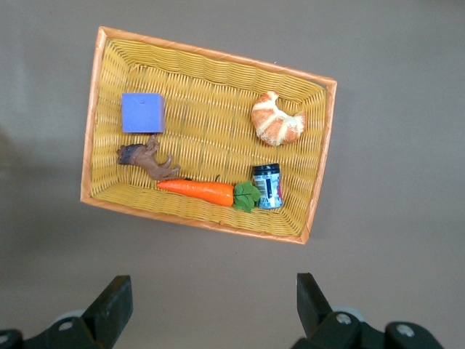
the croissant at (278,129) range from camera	48.4 centimetres
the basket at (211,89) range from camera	51.7 centimetres
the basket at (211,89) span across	39.6 centimetres
